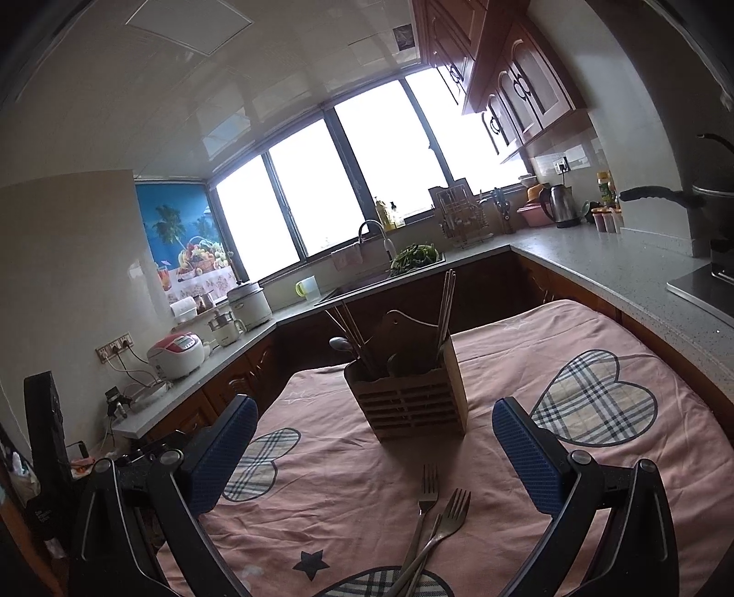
1. Next: the spot at pixel (212, 367) or the holder @ (408, 397), which is closer to the camera?
[1] the holder @ (408, 397)
[2] the spot at pixel (212, 367)
[1]
2. Next: the spot at pixel (257, 124) or the spot at pixel (346, 525), which is closer to the camera?
[1] the spot at pixel (346, 525)
[2] the spot at pixel (257, 124)
[1]
3. Next: the spot at pixel (482, 93) or the spot at pixel (342, 420), which is closer to the camera?
[1] the spot at pixel (342, 420)
[2] the spot at pixel (482, 93)
[1]
4. Next: the spot at pixel (455, 215) or the spot at pixel (292, 238), which is closer to the camera?
[1] the spot at pixel (292, 238)
[2] the spot at pixel (455, 215)
[2]
5. Length of the straight line joining the spot at pixel (346, 525) and the holder @ (408, 397)?
[1] 194 mm
[2] 412 mm
[1]
